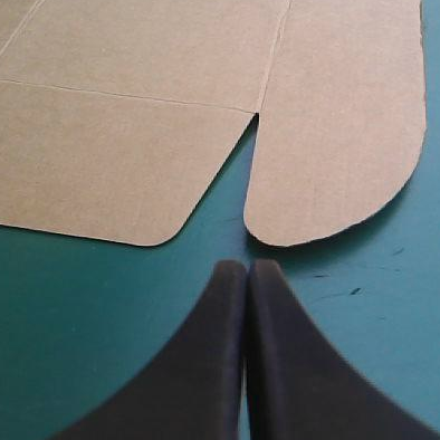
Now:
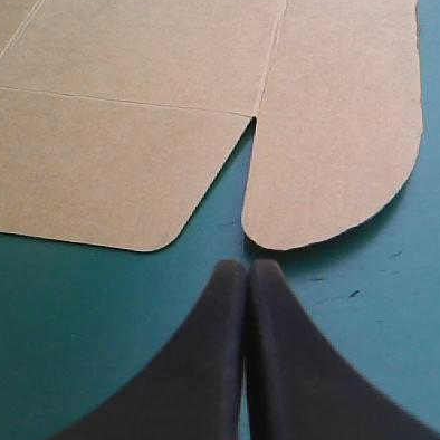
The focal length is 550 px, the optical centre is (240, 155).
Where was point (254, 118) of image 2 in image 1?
[256, 115]
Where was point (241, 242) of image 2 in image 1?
[243, 238]
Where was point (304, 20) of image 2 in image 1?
[308, 17]
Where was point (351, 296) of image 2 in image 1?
[352, 293]
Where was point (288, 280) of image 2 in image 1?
[288, 279]
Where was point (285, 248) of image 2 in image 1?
[286, 244]
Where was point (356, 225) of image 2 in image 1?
[358, 222]
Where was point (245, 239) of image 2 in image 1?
[247, 235]
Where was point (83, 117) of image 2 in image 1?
[85, 111]
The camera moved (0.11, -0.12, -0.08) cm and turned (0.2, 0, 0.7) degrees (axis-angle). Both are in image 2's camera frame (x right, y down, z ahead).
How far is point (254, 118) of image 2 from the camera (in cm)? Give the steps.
Same point in image 1: (256, 115)
Lens distortion: small
With the camera's turn undone = (256, 115) rotated by (-0.2, 0, -0.7) degrees = (256, 117)
Shift in x = 256 − 254 = 2 px, too small to triangulate
Depth by eye ≈ 32.8 cm
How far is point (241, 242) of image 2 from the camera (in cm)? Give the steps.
Same point in image 1: (243, 238)
Lens distortion: small
With the camera's turn undone = (243, 238) rotated by (-0.2, 0, -0.7) degrees = (244, 240)
Shift in x = 244 − 241 = 3 px, too small to triangulate
Depth by eye ≈ 27.7 cm
